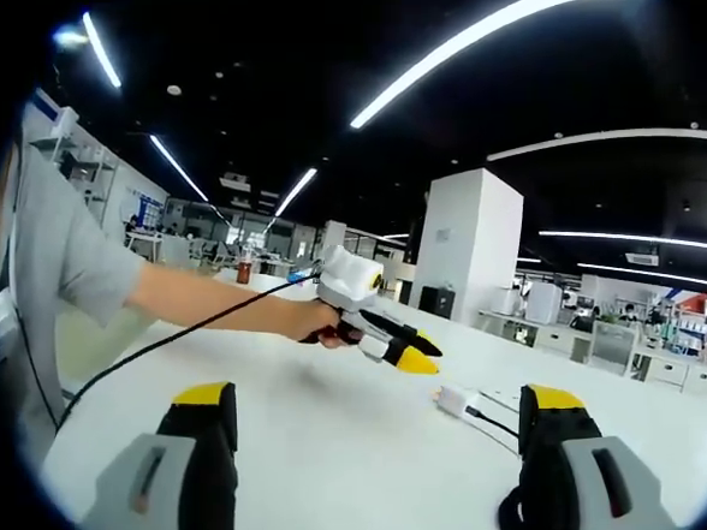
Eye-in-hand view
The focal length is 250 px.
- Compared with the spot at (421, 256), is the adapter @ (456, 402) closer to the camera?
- yes
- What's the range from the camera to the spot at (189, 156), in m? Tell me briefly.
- Estimated at 4.27 m.
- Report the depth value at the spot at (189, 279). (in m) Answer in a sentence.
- The spot at (189, 279) sits about 0.29 m away.
